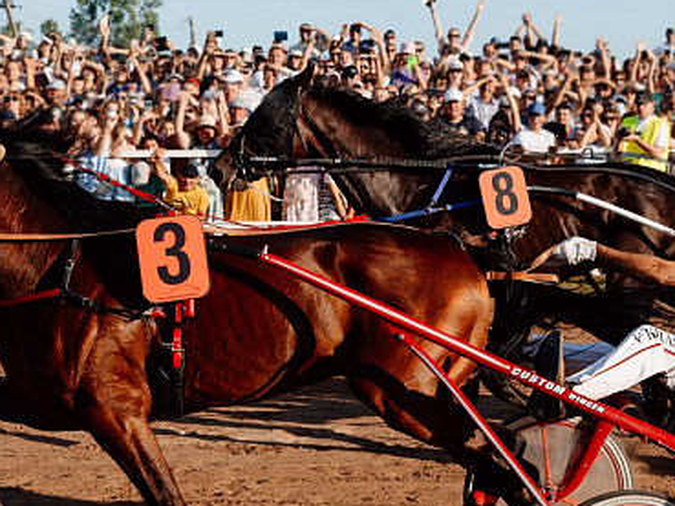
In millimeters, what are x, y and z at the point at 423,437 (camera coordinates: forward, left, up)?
(4846, -326, -701)

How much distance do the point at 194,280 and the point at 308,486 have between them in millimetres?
2374

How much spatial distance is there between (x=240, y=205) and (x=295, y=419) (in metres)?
3.64

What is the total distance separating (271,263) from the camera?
15.1ft

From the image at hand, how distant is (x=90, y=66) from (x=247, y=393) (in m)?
9.84

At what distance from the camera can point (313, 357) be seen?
4939 mm

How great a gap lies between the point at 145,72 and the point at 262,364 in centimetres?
1128

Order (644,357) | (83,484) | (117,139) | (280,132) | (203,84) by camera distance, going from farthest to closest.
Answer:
(203,84) → (117,139) → (280,132) → (83,484) → (644,357)

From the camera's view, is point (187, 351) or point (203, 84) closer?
point (187, 351)

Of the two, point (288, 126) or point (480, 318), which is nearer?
point (480, 318)

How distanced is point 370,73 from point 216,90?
2176 millimetres

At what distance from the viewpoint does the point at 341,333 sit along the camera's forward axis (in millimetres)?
4928

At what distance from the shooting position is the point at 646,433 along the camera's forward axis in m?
4.29

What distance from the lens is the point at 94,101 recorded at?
12647 mm

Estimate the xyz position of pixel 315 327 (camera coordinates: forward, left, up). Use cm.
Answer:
(490, 8, -29)

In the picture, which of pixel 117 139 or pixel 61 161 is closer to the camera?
pixel 61 161

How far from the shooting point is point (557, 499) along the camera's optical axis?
17.5ft

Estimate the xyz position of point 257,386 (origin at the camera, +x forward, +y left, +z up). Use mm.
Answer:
(4961, 310, -516)

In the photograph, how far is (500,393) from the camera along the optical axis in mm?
6628

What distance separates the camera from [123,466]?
4764 mm

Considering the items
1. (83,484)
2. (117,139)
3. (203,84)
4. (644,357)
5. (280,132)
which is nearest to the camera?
(644,357)

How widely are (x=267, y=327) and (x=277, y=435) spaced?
3.01 meters

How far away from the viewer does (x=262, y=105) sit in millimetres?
8121
